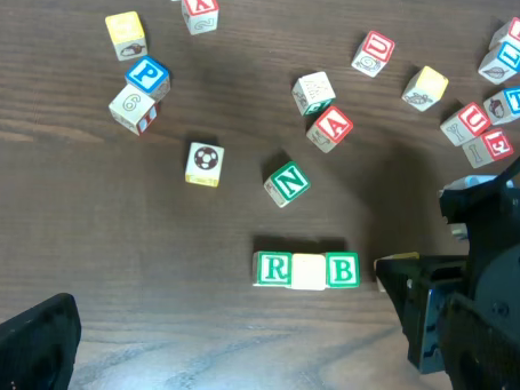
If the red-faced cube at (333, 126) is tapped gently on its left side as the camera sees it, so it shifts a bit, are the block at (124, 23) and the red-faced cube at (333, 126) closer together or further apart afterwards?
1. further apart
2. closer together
1.
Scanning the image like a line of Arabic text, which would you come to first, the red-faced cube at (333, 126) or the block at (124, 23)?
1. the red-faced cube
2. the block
1.
